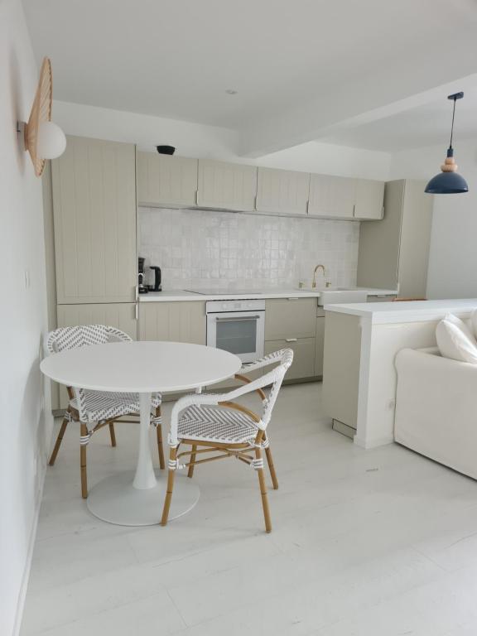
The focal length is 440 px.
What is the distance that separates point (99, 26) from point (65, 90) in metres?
1.16

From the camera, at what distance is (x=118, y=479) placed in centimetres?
248

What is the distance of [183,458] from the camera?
2.80 meters

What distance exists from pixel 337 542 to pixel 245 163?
3.69 m

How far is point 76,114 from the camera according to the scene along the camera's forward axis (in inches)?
147

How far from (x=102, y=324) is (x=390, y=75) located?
2.68 metres

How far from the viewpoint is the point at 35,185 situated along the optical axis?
2717 mm

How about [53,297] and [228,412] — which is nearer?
[228,412]

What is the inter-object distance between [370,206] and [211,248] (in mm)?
1872

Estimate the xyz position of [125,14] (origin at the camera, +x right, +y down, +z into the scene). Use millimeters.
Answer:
(-582, -1564, 2287)

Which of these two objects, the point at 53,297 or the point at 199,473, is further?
the point at 53,297

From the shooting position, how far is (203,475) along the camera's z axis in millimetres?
2615

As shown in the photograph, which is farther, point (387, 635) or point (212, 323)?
point (212, 323)

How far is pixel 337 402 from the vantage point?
329 centimetres

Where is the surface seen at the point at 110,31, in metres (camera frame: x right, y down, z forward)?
(-0.71, -1.60, 2.47)

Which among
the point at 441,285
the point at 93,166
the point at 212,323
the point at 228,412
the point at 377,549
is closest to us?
the point at 377,549

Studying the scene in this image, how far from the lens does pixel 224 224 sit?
179 inches

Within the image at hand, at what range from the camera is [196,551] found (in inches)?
76.8

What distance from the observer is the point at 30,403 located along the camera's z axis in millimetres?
2037

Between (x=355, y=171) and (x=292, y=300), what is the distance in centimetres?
201

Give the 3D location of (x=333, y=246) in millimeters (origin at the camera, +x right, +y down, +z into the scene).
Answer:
(1120, -846, 5242)

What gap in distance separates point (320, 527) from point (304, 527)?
80mm

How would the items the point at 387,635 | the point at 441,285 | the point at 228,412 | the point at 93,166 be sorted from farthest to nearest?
the point at 441,285 > the point at 93,166 > the point at 228,412 > the point at 387,635
